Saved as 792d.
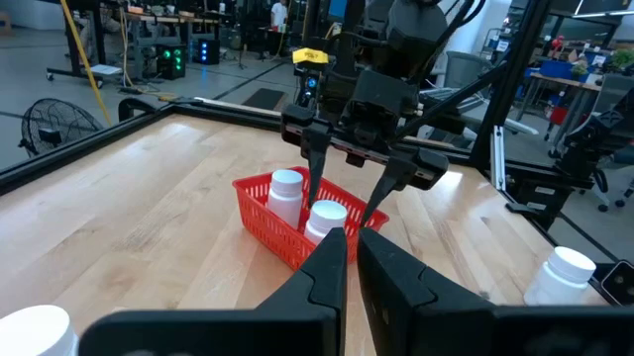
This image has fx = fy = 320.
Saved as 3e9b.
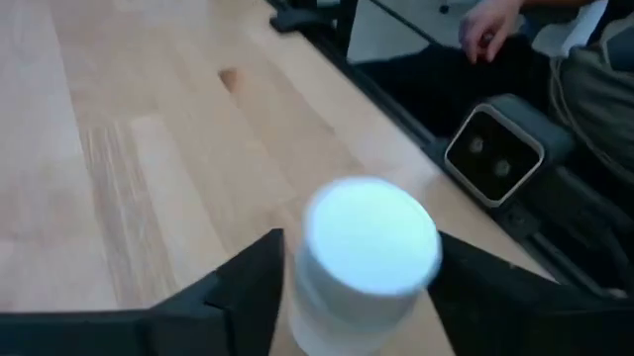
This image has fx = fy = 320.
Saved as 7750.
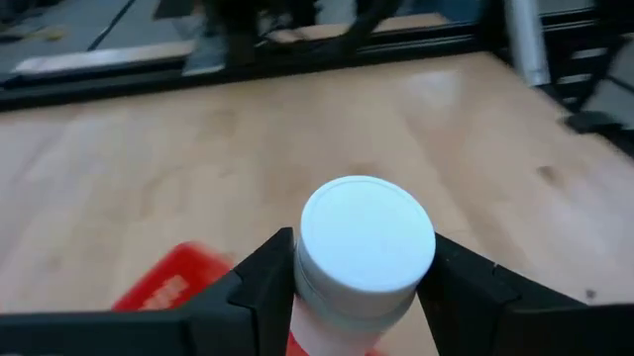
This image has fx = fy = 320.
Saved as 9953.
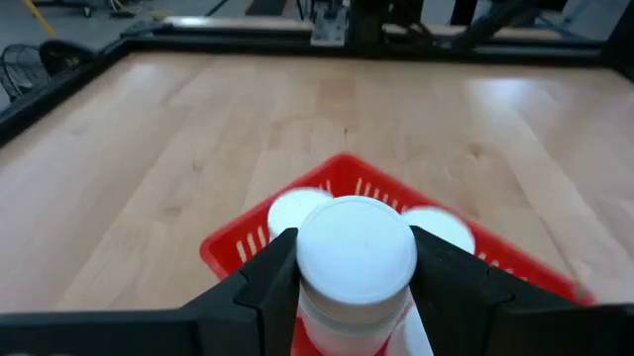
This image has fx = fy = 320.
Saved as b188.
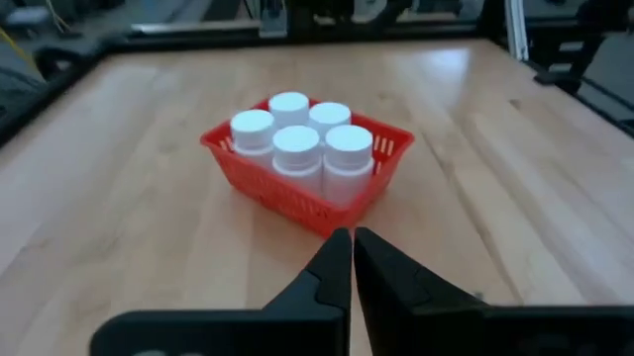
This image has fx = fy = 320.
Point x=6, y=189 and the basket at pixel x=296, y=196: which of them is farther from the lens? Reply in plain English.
Comparing how far point x=6, y=189 and the basket at pixel x=296, y=196 are from the camera, the farther is point x=6, y=189.
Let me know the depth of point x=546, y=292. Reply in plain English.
From the viewpoint of this photo, point x=546, y=292 is 22.4 centimetres away.
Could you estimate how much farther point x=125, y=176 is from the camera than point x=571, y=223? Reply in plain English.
Relative to the camera, point x=125, y=176 is deeper than point x=571, y=223 by 5.6 centimetres.
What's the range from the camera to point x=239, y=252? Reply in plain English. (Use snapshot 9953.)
The z-distance from the camera to point x=239, y=252 is 17.3 centimetres.
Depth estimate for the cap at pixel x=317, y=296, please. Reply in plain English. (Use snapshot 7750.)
The z-distance from the camera to the cap at pixel x=317, y=296 is 8.5 centimetres.
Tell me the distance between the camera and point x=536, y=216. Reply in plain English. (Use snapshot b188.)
The depth of point x=536, y=216 is 27.6 centimetres.
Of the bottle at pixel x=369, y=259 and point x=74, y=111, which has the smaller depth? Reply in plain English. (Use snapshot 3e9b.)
The nearer to the camera, of the bottle at pixel x=369, y=259 and point x=74, y=111, is the bottle at pixel x=369, y=259.
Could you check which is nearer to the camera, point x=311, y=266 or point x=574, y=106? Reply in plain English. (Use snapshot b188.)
Between point x=311, y=266 and point x=574, y=106, the one that comes first in depth is point x=311, y=266.
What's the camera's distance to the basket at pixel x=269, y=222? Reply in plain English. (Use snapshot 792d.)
The distance between the camera and the basket at pixel x=269, y=222 comes out to 34.0 centimetres.
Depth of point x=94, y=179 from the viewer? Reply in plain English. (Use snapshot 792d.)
By my estimate, point x=94, y=179 is 42.9 centimetres from the camera.
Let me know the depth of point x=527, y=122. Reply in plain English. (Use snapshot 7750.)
Point x=527, y=122 appears at a camera distance of 34.9 centimetres.
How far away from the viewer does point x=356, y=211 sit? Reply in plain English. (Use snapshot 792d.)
The depth of point x=356, y=211 is 38.8 centimetres.
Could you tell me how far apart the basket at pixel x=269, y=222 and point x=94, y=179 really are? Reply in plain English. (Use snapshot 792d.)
A straight line from the basket at pixel x=269, y=222 to point x=94, y=179 would be 27.1 centimetres long.
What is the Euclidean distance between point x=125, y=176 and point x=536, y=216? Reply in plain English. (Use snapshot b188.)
As the crow flies, point x=125, y=176 to point x=536, y=216 is 39.1 centimetres.
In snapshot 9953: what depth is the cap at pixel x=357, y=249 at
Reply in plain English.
The distance between the camera and the cap at pixel x=357, y=249 comes out to 9.2 centimetres.
